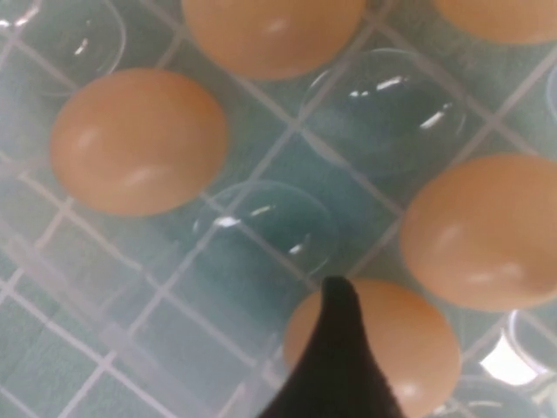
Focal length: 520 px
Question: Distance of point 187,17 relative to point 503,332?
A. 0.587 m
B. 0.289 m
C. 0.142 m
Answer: C

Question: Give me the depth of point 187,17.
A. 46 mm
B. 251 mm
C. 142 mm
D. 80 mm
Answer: C

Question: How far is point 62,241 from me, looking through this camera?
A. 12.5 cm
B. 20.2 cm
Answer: B

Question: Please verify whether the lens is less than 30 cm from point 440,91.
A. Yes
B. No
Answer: A

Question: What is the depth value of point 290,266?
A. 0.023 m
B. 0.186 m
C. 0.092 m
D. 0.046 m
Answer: B

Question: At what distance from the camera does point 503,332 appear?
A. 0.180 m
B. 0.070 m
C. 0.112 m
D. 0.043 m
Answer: A

